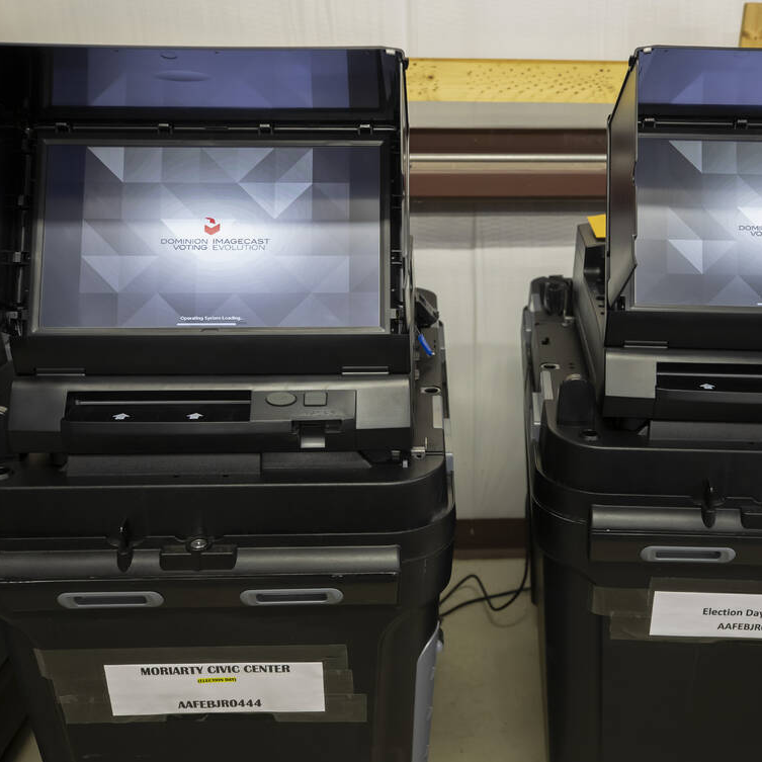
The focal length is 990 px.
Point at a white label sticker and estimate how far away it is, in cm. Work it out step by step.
Pixel: (216, 688)
Edge pixels: (108, 688), (320, 686)
Size in the image = √((320 - 108)² + (688 - 686)²) = 212 px
True size ≈ 24.5 cm
Depth = focal length × true size / size in the image = 990 × 24.5 / 212 = 114.4 cm
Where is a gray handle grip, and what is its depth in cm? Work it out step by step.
Pixel: (107, 600)
Edge pixels: (57, 601), (161, 598)
Size in the image = √((161 - 57)² + (601 - 598)²) = 104 px
True size ≈ 11.3 cm
Depth = focal length × true size / size in the image = 990 × 11.3 / 104 = 107.6 cm
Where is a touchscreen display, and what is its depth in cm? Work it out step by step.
Pixel: (210, 236)
Edge pixels: (38, 241), (384, 231)
Size in the image = √((384 - 38)² + (241 - 231)²) = 346 px
True size ≈ 39.5 cm
Depth = focal length × true size / size in the image = 990 × 39.5 / 346 = 113.0 cm
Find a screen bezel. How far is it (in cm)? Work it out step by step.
Pixel: (207, 144)
Edge pixels: (32, 236), (390, 236)
Size in the image = 390 - 32 = 358 px
True size ≈ 40.8 cm
Depth = focal length × true size / size in the image = 990 × 40.8 / 358 = 112.8 cm
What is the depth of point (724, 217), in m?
1.170
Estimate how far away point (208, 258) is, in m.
1.131
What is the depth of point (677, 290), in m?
1.158
